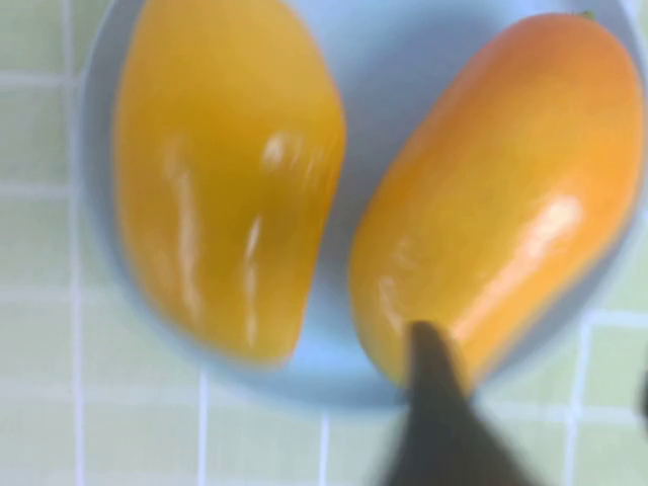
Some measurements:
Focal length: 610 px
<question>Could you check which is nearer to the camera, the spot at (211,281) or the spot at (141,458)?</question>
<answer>The spot at (211,281).</answer>
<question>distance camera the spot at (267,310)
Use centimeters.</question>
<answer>19.7 cm.</answer>
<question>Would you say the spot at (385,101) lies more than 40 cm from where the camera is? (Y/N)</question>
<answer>N.</answer>
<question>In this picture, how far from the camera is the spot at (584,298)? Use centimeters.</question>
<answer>24.2 cm.</answer>
